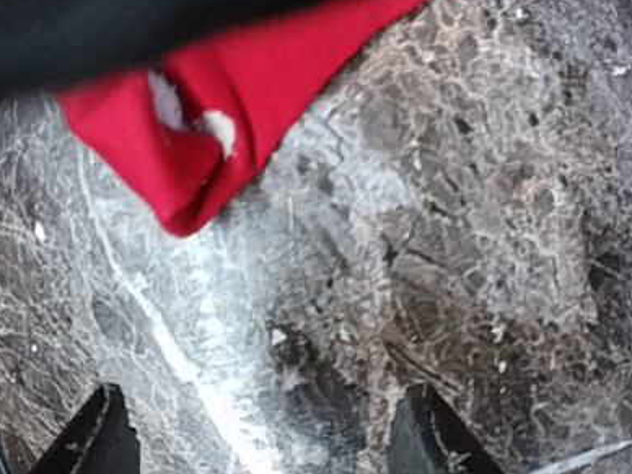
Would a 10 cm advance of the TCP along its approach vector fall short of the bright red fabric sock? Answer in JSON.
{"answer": false}

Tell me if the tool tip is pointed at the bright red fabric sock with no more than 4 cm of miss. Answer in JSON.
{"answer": true}

